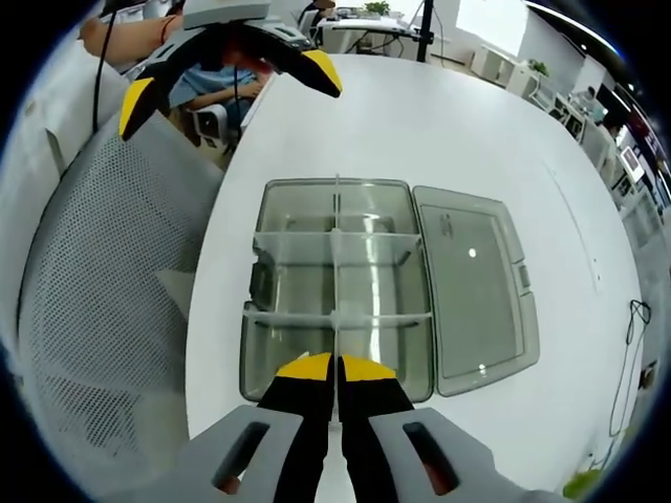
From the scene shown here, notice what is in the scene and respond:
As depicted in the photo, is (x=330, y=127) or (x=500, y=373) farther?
(x=330, y=127)

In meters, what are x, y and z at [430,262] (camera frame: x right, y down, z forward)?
(0.070, 0.005, 0.155)

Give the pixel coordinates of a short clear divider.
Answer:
(336, 329)

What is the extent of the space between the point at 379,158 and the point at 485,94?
0.526 metres

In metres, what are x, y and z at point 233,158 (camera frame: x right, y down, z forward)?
(-0.135, -0.128, 0.249)

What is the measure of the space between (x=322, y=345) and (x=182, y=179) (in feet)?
0.727

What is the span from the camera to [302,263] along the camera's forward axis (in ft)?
0.608

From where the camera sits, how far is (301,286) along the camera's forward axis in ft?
0.583

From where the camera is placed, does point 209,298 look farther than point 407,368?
Yes

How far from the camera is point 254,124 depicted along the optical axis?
11.16 inches

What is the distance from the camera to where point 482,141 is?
0.893 feet

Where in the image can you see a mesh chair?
(106, 262)

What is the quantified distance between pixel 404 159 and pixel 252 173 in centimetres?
18.2

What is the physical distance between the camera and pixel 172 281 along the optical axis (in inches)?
7.00

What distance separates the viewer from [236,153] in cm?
25.3

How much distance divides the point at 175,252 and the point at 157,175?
3.33 inches

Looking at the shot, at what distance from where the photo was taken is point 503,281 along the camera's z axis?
0.153 m

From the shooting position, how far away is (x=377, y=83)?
1.143 feet

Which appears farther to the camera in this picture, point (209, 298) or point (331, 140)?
point (331, 140)
